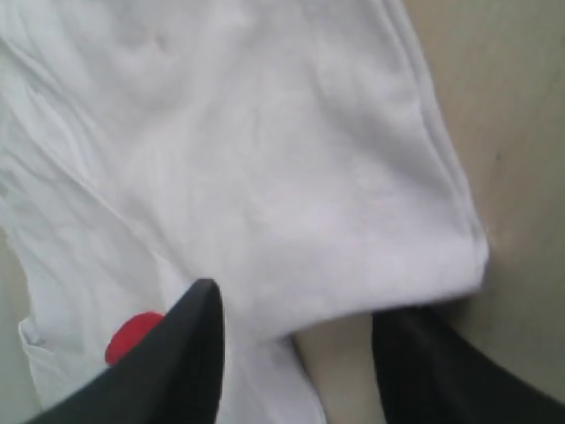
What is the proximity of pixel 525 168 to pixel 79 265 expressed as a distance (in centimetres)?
23.9

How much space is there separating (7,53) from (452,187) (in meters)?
0.215

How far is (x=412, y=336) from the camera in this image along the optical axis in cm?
9.3

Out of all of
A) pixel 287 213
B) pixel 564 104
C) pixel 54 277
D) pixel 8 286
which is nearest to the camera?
pixel 564 104

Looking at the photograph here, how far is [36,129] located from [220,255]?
127 mm

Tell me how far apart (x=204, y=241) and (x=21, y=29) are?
129 mm

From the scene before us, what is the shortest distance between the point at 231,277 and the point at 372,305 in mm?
49

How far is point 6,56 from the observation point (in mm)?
238

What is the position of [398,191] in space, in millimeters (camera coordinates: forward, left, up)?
(107, -24, 4)

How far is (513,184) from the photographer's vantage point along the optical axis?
8.9cm

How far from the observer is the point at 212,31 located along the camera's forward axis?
5.29 inches

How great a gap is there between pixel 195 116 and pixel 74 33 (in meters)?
0.074

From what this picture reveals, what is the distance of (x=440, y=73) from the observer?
9.1 centimetres

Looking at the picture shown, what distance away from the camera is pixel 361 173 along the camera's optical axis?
0.371 feet

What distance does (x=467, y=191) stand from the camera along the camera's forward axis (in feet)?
0.317

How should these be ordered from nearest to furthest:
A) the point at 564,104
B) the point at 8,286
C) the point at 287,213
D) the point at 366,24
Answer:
the point at 564,104 < the point at 366,24 < the point at 287,213 < the point at 8,286

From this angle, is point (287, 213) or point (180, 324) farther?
point (287, 213)

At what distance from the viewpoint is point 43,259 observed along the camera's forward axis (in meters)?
0.326

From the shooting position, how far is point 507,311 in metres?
0.101

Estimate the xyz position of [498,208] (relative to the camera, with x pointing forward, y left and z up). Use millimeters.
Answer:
(93, -39, 1)

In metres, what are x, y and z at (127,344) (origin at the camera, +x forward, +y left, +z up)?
(0.231, 0.066, -0.056)

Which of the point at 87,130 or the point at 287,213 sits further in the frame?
the point at 87,130

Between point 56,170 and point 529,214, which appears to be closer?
point 529,214
